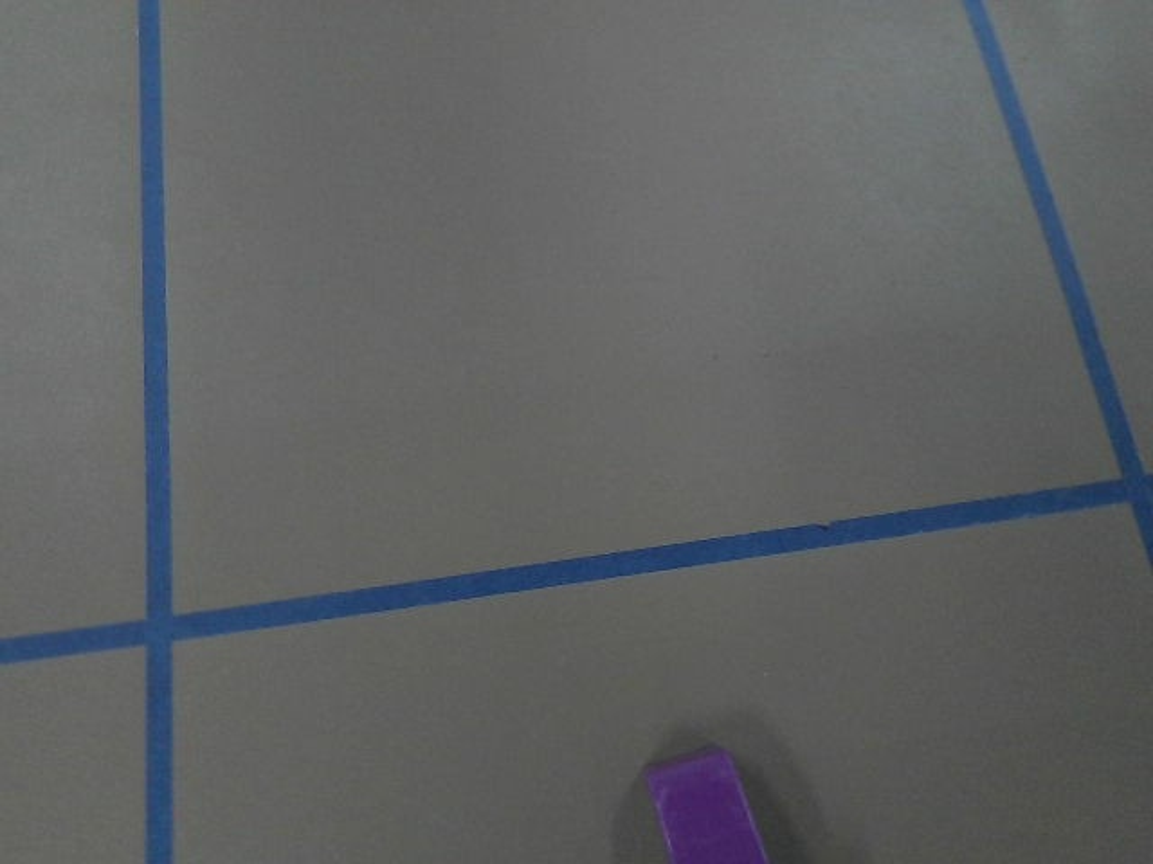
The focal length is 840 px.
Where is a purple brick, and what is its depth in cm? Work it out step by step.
Pixel: (698, 792)
Opposite edges: (662, 828), (747, 802)
Apparent size = sqrt((747 - 662)^2 + (828 - 802)^2) = 89 px
Actual size: about 2.9 cm
Distance from the camera = focal length * actual size / apparent size = 840 * 2.9 / 89 = 27.4 cm
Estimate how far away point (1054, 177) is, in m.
0.353
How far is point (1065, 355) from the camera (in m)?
0.331
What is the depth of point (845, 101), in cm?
36.4
